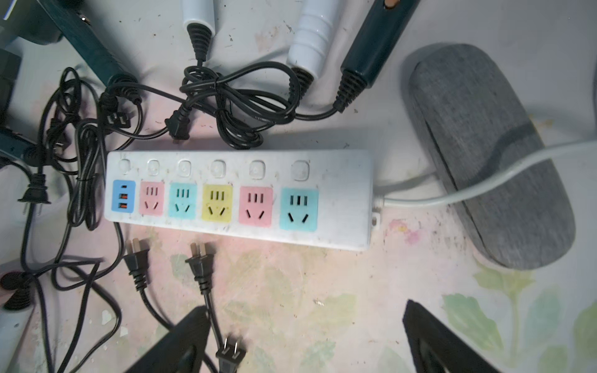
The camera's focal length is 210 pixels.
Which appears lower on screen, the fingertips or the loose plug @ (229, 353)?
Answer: In the image, the loose plug @ (229, 353) appears lower than the fingertips.
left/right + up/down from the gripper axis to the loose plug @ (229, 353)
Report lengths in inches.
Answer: Shift 3.1in left and 6.2in down.
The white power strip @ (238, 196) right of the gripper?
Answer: No
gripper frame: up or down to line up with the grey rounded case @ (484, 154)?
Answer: Move the gripper up.
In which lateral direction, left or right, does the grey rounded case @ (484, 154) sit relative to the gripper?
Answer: Right, no doubt.
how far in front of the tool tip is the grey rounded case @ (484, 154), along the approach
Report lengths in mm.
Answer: Roughly 78mm ahead of the tips.
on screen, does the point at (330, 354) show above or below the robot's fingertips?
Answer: The point at (330, 354) appears below the robot's fingertips in the 2D image.
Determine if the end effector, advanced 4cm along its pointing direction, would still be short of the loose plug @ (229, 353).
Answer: Yes
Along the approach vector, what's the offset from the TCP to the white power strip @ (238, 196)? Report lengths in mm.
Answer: 114mm in the pointing direction.
